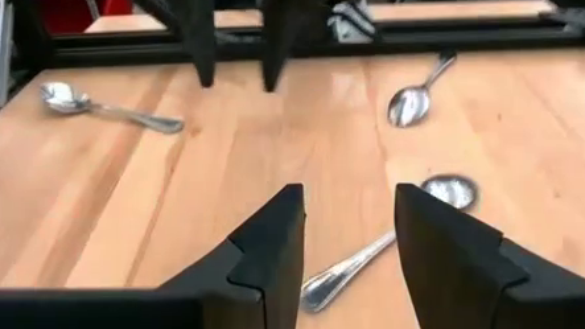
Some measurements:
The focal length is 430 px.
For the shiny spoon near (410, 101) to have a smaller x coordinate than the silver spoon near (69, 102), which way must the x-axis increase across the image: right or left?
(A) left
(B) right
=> (A)
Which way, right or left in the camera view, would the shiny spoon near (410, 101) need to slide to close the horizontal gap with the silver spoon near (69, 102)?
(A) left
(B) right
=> (A)
